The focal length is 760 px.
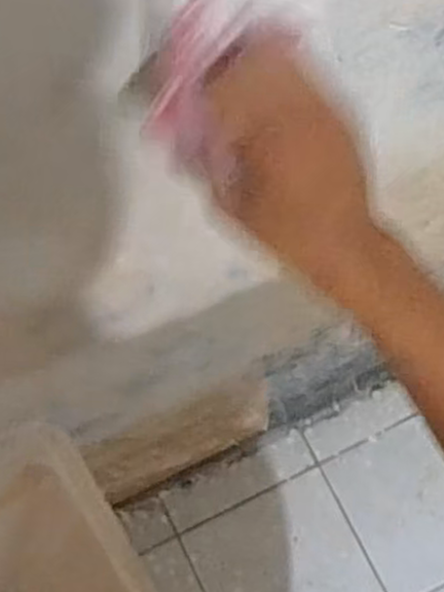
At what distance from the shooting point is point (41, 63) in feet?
1.32

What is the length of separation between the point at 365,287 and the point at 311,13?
0.527 feet

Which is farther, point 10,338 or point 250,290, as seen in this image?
point 250,290

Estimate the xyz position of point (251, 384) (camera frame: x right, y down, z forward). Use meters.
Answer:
(0.043, 0.127, 1.083)

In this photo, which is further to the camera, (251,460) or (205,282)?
(251,460)

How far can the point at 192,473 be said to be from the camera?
138.1 cm

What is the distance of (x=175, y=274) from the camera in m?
0.67

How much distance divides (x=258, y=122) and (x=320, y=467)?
1066 millimetres

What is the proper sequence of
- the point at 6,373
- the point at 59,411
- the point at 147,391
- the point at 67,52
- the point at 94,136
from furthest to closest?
the point at 147,391
the point at 59,411
the point at 6,373
the point at 94,136
the point at 67,52

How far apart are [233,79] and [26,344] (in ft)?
1.08

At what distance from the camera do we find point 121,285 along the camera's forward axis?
62.9 cm

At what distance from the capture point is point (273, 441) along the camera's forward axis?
4.572 ft

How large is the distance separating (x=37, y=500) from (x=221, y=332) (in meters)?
0.42

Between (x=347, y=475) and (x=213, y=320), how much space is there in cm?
66.1

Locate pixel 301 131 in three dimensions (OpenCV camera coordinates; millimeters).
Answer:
(41, -83, 398)

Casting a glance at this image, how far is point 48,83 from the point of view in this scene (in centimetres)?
41.1

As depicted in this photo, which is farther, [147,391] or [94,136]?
[147,391]

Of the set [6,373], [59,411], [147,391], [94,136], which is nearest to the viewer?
[94,136]

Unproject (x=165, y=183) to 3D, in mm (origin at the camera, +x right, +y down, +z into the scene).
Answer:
(-39, -76, 534)

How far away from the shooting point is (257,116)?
1.309ft

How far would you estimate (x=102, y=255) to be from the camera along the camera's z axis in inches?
22.58

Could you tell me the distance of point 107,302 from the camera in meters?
0.64

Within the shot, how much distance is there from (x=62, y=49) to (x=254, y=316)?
51.0 centimetres
